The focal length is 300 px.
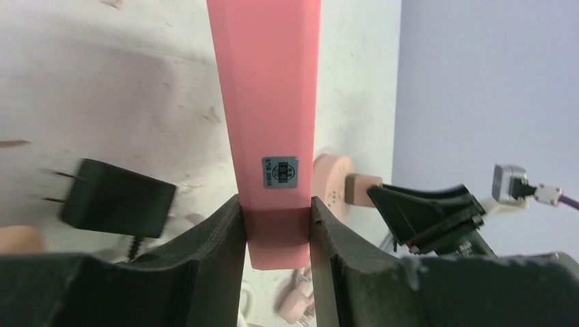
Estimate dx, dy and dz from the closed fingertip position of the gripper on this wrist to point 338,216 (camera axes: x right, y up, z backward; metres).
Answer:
(0.074, -0.050, -0.255)

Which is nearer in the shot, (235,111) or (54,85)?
(235,111)

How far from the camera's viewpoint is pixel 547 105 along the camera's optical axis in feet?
2.015

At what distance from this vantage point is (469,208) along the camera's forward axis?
0.332 m

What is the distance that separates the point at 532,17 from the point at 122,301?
0.833 m

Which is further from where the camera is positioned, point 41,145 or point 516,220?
point 516,220

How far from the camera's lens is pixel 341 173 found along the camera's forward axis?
1.305ft

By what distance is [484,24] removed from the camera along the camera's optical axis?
643 mm

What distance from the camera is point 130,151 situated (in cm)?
18.3

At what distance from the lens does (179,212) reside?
8.71 inches

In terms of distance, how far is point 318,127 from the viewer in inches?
15.44

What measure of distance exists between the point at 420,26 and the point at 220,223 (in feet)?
2.587

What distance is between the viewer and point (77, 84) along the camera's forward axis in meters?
0.155

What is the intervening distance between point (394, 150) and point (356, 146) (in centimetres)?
34.2

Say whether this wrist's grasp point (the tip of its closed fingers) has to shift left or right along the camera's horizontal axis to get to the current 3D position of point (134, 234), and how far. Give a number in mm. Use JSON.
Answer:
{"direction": "left", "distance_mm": 83}

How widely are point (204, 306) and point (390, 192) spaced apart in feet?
1.115

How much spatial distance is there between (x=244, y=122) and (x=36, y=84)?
118 millimetres

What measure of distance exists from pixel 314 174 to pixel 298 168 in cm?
27.0

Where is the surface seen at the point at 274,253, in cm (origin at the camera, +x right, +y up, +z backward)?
(-0.6, -4.3, -14.6)

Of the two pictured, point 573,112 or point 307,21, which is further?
point 573,112

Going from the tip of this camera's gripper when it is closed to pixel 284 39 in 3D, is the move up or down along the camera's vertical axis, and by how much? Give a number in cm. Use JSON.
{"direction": "up", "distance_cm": 5.2}

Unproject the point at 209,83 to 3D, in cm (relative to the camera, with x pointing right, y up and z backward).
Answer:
(-6.1, 6.6, -23.0)

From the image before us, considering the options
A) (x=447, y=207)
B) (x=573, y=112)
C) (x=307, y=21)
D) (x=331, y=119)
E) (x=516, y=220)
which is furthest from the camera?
(x=516, y=220)

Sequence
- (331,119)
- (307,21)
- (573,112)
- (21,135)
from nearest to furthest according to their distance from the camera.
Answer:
(307,21) < (21,135) < (331,119) < (573,112)

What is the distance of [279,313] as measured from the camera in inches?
13.77

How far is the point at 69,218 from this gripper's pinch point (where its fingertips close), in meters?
0.107

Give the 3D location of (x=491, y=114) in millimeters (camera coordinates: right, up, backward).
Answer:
(467, 122, -671)
